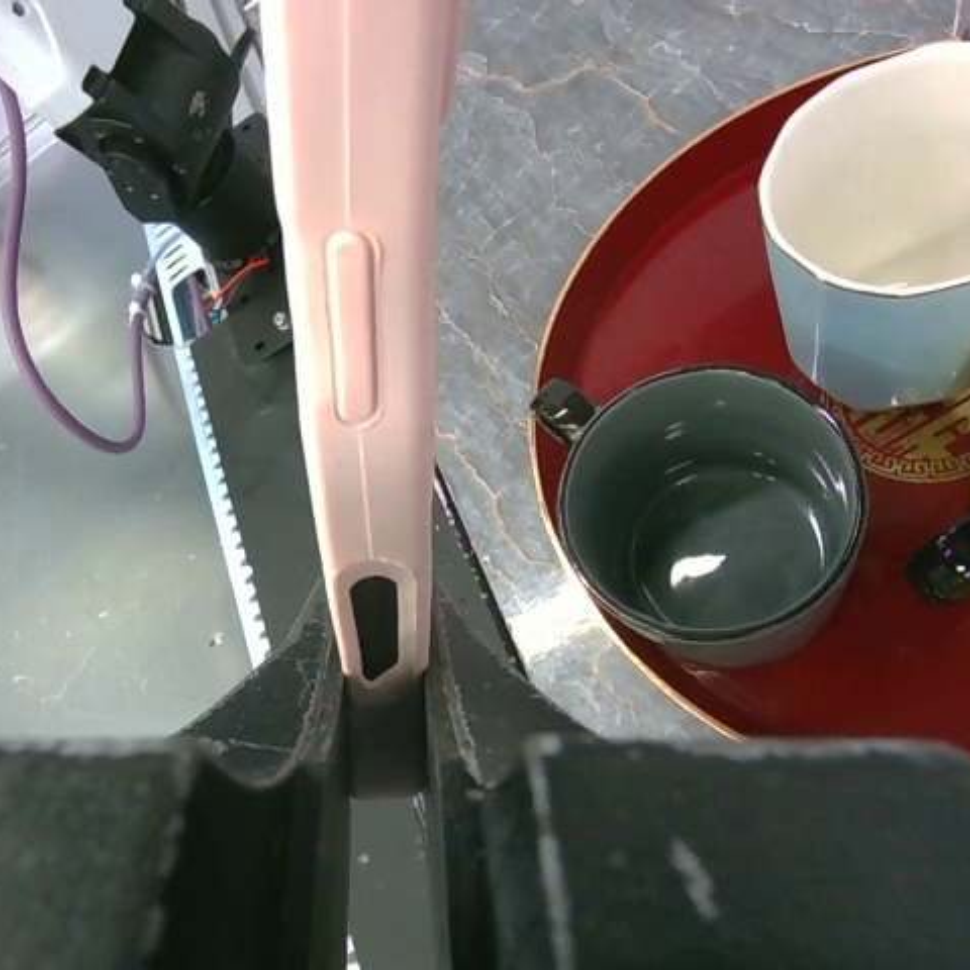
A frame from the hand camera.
the white cup at (x=922, y=203) left or right of hand ... right
jaw tip to the red tray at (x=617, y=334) distance (centimeters) ... 25.7
end effector approach distance the dark grey cup at (x=710, y=516) (centimeters) ... 11.3
lateral correction for the dark grey cup at (x=710, y=516) (centimeters; count right as positive) ... 12.5
end effector to the white cup at (x=922, y=203) axial (centimeters) ... 13.4
